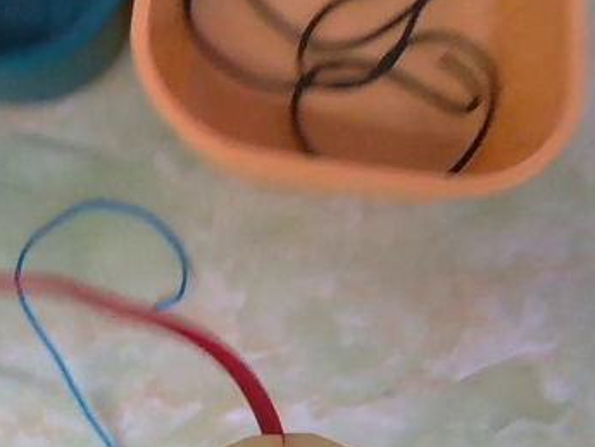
How far is the spot at pixel (123, 299) from where the picture was taken?
27.1 centimeters
The spot at pixel (128, 73): more than 40 centimeters from the lens or not?
No
How far into the scene is the spot at pixel (321, 54), counting from the camera?
30.1 centimeters
